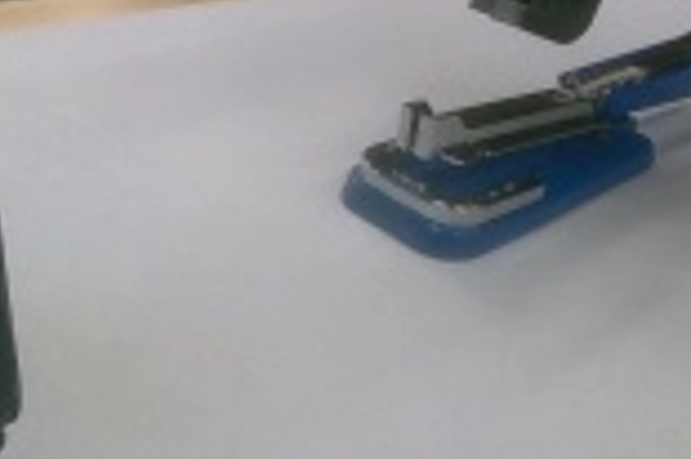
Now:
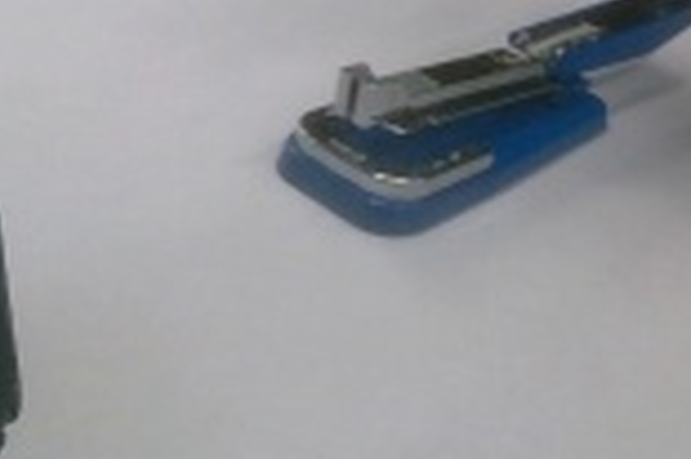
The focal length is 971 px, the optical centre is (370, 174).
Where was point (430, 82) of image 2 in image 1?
[485, 118]
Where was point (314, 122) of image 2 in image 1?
[376, 155]
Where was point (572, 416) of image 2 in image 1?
[623, 424]
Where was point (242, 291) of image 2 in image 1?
[313, 307]
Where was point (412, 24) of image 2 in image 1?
[465, 69]
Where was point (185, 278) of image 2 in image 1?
[260, 294]
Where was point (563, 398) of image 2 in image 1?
[614, 408]
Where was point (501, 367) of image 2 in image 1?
[555, 379]
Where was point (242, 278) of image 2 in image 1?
[313, 295]
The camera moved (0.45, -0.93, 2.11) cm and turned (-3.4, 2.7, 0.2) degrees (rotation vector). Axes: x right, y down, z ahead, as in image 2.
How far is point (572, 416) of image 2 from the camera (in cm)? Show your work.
In image 1: (623, 424)
Lens distortion: small
Corrected for the turn = (623, 424) rotated by (3.4, -2.7, -0.2) degrees = (572, 360)
Parallax in y = 360 - 416 = -56 px
Pixels from centre = 360 - 174 = 186 px
Depth = (focal length * move down - pixels from centre * move ahead) / parallax = (971 * (-0.93) - 186 * 2.11) / (-56) = (-903.03 - 392.46) / (-56) = -1295.49 / (-56) = 23.1 cm
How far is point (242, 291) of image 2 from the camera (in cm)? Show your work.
In image 1: (313, 307)
Lens distortion: small
Corrected for the turn = (313, 307) rotated by (3.4, -2.7, -0.2) degrees = (268, 249)
Parallax in y = 249 - 291 = -42 px
Pixels from centre = 249 - 174 = 75 px
Depth = (focal length * move down - pixels from centre * move ahead) / parallax = (971 * (-0.93) - 75 * 2.11) / (-42) = (-903.03 - 158.25) / (-42) = -1061.28 / (-42) = 25.3 cm
